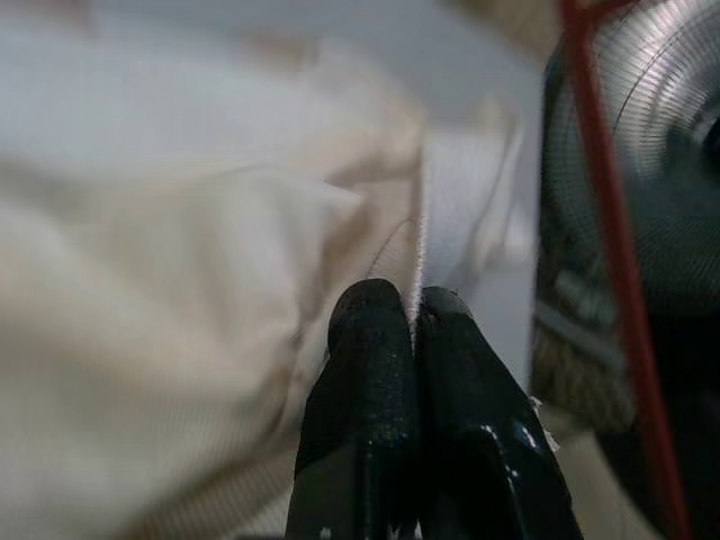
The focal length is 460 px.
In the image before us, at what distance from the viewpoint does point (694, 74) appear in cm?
57.1

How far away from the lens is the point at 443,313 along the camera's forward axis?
7.9 cm

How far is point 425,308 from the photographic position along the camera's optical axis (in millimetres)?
83

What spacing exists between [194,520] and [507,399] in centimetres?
5.2

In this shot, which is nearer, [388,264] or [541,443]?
[541,443]

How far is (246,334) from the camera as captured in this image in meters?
0.083

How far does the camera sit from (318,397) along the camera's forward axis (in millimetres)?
66

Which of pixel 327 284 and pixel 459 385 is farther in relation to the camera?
pixel 327 284

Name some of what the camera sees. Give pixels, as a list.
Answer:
- dark round fan [647, 214]

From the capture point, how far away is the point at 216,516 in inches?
2.85

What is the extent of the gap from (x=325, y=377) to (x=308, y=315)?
0.022 m

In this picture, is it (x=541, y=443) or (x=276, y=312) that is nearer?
(x=541, y=443)

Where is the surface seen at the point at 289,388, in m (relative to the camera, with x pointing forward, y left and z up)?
(0.082, 0.013, -0.020)

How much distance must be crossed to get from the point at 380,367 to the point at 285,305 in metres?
0.030

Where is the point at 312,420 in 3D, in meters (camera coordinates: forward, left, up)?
(0.064, 0.007, -0.020)

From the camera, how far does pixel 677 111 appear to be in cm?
59.1

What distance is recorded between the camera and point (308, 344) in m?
0.087
